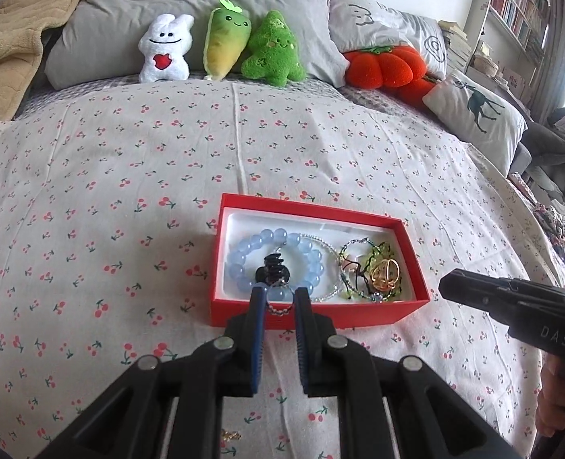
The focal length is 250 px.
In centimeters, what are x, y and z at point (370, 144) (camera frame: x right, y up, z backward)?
(15.7, 15.2, -40.6)

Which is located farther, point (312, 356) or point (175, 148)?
point (175, 148)

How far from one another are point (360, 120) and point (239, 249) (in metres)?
0.381

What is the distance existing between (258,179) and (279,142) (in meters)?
0.091

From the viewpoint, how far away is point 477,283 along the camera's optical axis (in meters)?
0.121

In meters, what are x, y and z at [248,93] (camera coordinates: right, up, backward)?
(-0.057, 0.233, -0.375)

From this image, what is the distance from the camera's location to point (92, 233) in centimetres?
19.4

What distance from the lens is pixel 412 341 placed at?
0.664ft

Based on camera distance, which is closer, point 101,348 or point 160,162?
point 101,348

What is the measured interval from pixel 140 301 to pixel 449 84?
1044 millimetres

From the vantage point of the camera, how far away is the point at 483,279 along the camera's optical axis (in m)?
0.128

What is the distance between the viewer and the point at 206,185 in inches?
10.44

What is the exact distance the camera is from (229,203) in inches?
7.86

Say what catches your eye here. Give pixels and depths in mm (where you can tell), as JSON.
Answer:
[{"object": "red box", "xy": [372, 217], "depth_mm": 228}, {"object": "cherry-print bedspread", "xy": [128, 173], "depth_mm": 251}, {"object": "blue bead bracelet", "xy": [236, 262]}, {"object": "small silver chain", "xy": [281, 311]}]

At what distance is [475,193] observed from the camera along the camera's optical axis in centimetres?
44.5

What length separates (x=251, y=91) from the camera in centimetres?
38.3

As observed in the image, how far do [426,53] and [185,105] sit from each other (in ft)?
3.472

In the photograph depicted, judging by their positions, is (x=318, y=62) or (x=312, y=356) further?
(x=318, y=62)
